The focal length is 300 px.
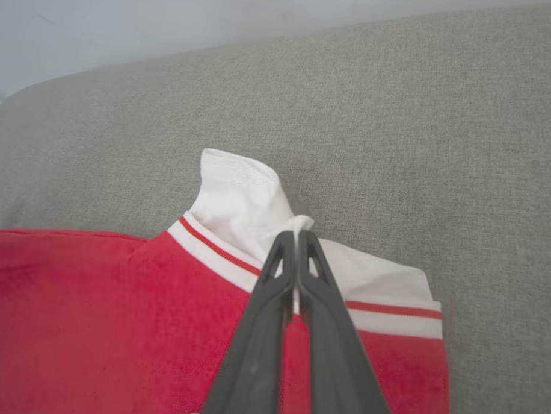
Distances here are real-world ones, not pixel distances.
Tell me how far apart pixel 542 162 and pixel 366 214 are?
0.316ft

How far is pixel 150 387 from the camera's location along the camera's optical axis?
0.160 meters

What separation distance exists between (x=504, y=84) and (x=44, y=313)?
0.345 metres

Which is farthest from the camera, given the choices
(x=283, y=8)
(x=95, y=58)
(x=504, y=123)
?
(x=95, y=58)

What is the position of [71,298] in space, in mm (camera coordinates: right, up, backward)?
(-139, -63, -213)

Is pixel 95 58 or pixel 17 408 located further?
pixel 95 58

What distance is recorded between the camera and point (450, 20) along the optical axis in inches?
8.76

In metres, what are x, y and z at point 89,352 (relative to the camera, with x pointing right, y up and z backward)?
(-0.112, -0.088, -0.186)

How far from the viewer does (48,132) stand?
0.354 meters

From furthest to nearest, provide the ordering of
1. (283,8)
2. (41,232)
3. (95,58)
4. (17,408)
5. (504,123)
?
1. (95,58)
2. (283,8)
3. (41,232)
4. (17,408)
5. (504,123)

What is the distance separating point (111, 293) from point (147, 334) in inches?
1.74

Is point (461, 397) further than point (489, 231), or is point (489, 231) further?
point (489, 231)

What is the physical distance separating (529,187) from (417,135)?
0.215ft

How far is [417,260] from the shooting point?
0.467 feet

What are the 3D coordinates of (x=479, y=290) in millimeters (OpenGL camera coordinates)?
(94, -39, -127)

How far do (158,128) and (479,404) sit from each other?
287 millimetres

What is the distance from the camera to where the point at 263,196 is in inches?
6.48

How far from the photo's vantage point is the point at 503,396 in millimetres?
110

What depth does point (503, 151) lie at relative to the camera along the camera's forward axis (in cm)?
15.0

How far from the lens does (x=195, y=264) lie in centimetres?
17.6

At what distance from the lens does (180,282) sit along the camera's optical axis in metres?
0.178

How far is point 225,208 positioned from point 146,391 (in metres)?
0.106

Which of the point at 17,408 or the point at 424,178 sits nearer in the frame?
the point at 424,178
